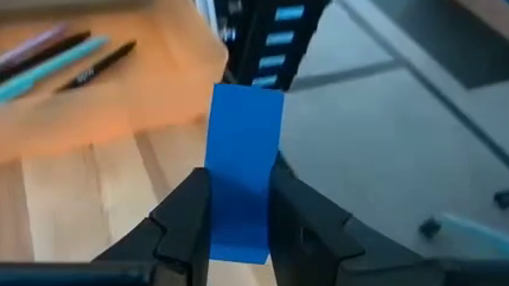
Q1. Quick check: width of the blue eraser seen at <247, 106>? Tell me briefly.
A1. 0.016 m wide.

Q2. Longest side of the blue eraser seen at <247, 106> — how long? Answer in a sentence.
A2. That's around 0.045 m.

